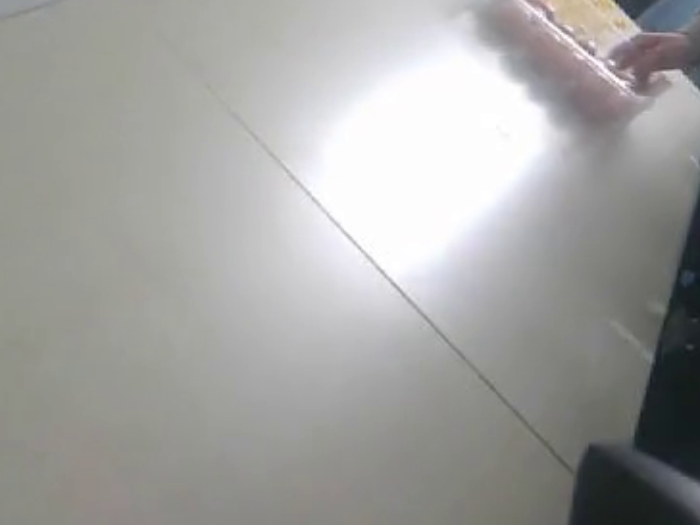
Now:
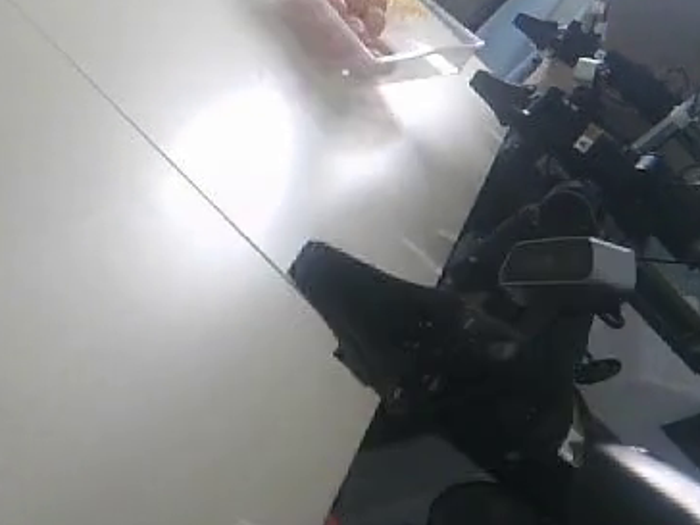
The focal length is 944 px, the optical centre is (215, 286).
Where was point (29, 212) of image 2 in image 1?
[272, 375]
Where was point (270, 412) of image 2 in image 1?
out of view
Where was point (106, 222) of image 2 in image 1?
[340, 371]
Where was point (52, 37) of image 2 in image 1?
[274, 146]
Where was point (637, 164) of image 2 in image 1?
out of view
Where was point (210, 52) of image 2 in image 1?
[417, 125]
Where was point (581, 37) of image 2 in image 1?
out of view
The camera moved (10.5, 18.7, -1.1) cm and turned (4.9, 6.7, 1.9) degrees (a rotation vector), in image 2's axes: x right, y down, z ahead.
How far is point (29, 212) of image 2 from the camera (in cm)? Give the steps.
Match in image 1: (272, 375)
Lens distortion: small
Corrected for the turn = (272, 375) rotated by (-4.9, -6.7, -1.9) degrees = (166, 457)
Disparity in y = 457 - 212 = 245 px
Pixels from centre = 457 - 286 = 171 px
Depth = (focal length * move down - pixels from centre * move ahead) / disparity = (944 * 18.7 - 171 * (-1.1)) / 245 = (17652.8 - (-188.1)) / 245 = 17840.9 / 245 = 72.8 cm
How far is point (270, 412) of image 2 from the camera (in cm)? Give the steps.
Match in image 1: out of view, so can't triangulate
Depth by eye ~ 75.7 cm
